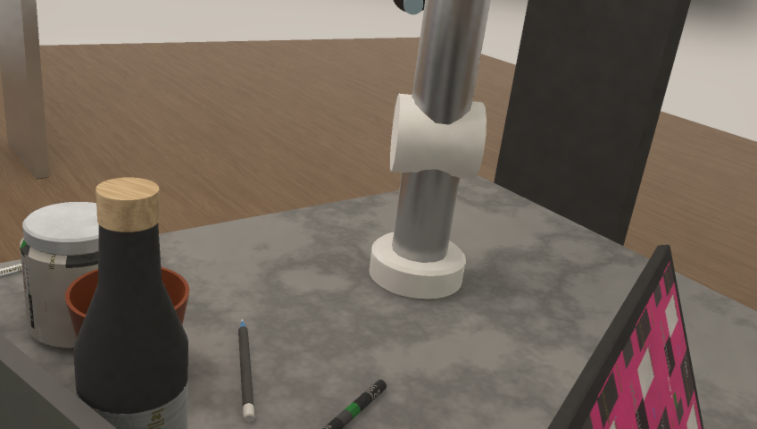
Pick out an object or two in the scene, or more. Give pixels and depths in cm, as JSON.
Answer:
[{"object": "pen", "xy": [245, 374], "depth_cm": 59.6}]

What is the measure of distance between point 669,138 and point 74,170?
10.632ft

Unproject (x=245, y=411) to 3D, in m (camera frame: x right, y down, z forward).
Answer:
(-0.102, 0.151, 0.555)

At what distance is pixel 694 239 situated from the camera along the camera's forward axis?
2865mm

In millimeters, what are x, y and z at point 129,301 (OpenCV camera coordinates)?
(-127, 44, 370)

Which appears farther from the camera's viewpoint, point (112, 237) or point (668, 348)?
point (668, 348)

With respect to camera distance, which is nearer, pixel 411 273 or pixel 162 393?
pixel 162 393

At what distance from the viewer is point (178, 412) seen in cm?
40.5

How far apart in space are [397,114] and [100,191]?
0.404 m

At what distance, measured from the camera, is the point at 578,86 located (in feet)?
4.878

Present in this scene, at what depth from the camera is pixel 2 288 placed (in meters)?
0.688

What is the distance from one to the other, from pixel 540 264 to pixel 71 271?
1.722 ft

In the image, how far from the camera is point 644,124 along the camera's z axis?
1.382 metres

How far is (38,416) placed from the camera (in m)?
0.389

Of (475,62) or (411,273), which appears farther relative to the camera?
(411,273)

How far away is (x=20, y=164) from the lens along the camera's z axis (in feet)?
9.139

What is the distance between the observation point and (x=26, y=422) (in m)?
0.402

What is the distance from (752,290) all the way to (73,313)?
2495mm
